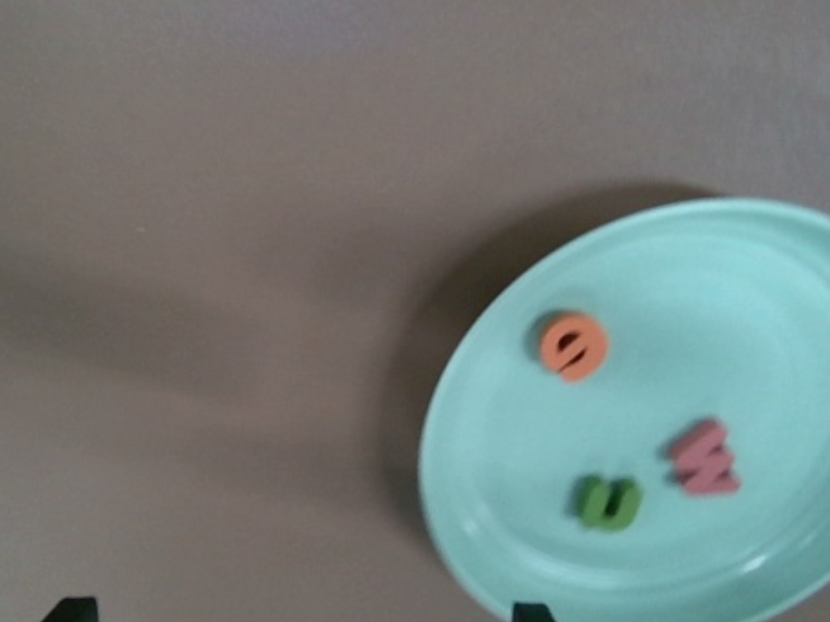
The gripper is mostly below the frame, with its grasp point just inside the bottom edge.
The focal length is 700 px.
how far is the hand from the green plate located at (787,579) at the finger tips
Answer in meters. 0.242 meters.
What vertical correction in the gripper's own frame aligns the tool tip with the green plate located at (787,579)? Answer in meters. 0.050 meters down.
